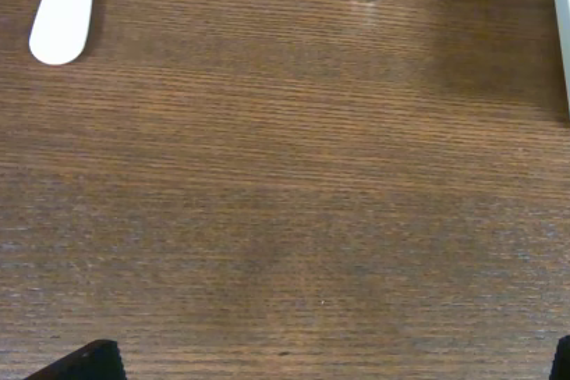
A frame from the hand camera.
The spoon located at 59,32 lies ahead of the gripper tips, along the gripper axis, by 0.13 metres.
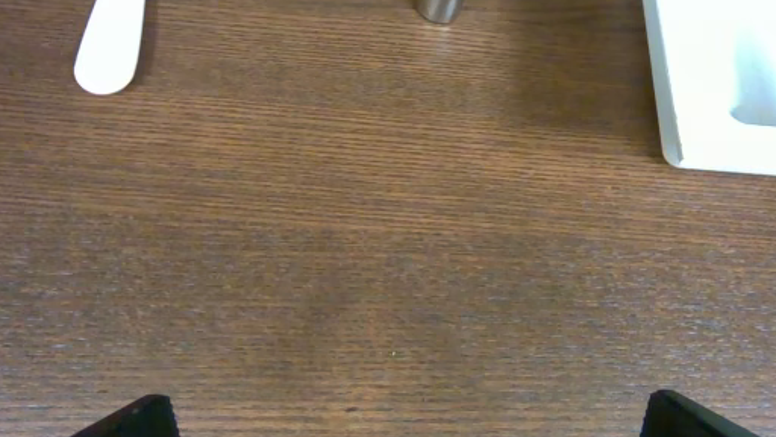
The spoon located at 106,56 lies ahead of the gripper tips, along the gripper axis, by 0.13 metres.
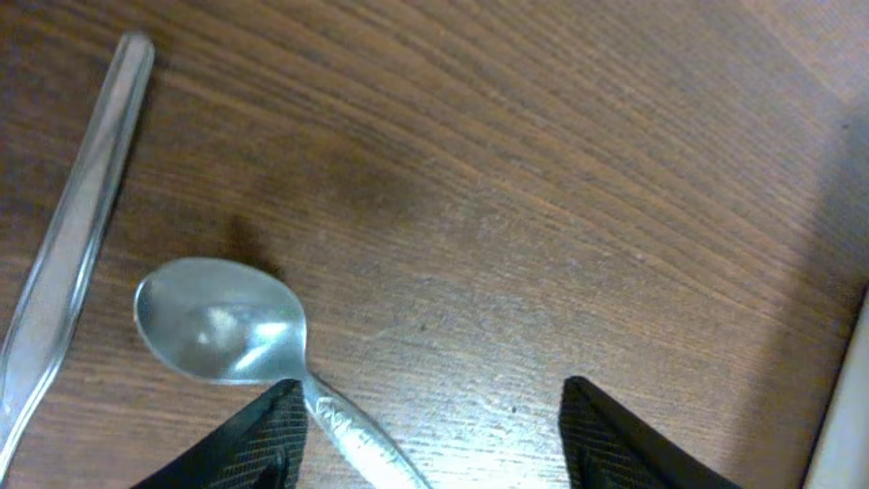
The spoon located at 219,311 lies ahead of the gripper tips, along the gripper axis, by 0.01 metres.
